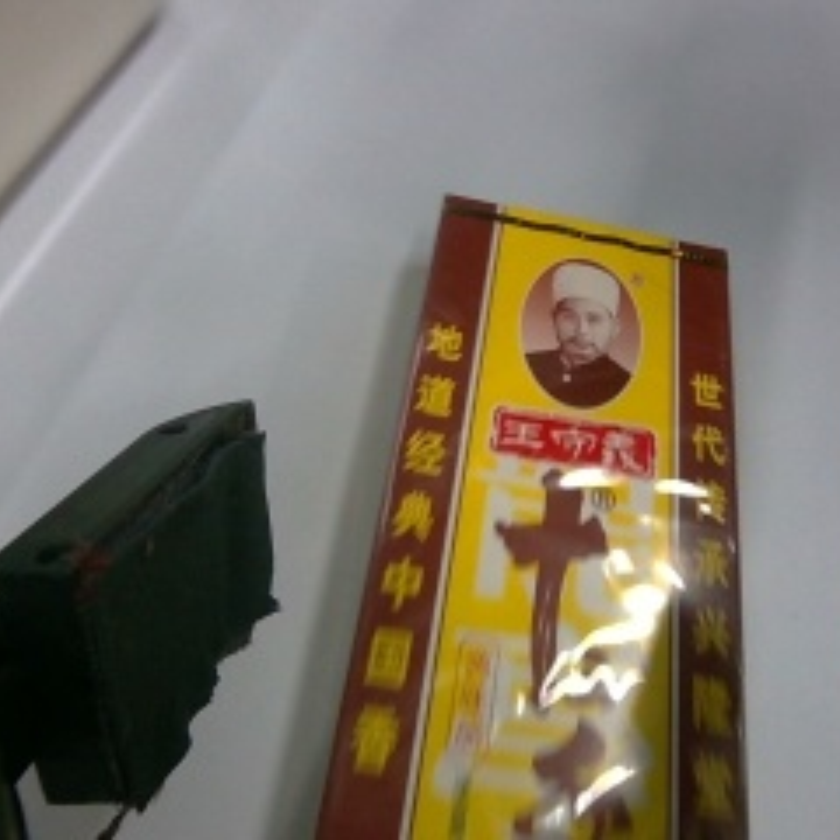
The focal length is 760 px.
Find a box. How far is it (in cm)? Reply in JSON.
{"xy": [544, 708], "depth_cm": 10.7}
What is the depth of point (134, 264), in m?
0.16
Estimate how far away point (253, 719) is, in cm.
12.2
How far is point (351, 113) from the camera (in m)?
0.19
